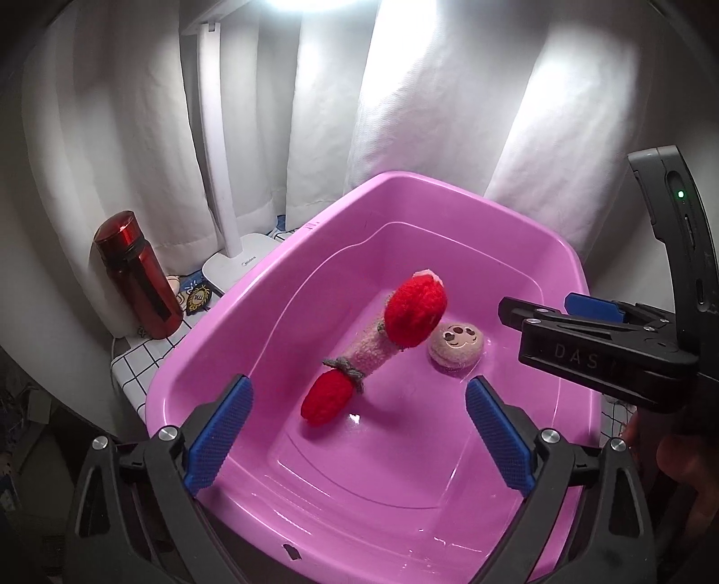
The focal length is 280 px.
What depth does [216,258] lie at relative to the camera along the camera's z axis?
422mm

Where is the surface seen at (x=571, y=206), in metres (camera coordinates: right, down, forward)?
(0.234, -0.104, 0.227)

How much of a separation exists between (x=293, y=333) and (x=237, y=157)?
0.966 feet

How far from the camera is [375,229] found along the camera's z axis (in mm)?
317

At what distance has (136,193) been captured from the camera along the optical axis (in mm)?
280

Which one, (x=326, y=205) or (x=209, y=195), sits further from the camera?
(x=326, y=205)

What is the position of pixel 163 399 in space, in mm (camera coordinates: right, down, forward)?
(-101, 51, 108)

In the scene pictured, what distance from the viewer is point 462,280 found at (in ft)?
1.175

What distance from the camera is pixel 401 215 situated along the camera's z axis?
335 millimetres

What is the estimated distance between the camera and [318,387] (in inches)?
10.08

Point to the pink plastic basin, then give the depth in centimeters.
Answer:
[216, 359], 14.8 centimeters

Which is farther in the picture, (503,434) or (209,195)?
(209,195)

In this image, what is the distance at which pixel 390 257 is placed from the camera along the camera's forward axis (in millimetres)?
374

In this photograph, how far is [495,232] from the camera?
298 millimetres

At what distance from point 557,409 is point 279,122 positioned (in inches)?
21.59

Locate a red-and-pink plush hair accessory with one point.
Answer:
(382, 346)

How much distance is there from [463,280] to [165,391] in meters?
0.352

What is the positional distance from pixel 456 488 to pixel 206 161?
0.514 metres

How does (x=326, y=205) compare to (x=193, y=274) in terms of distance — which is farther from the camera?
(x=326, y=205)
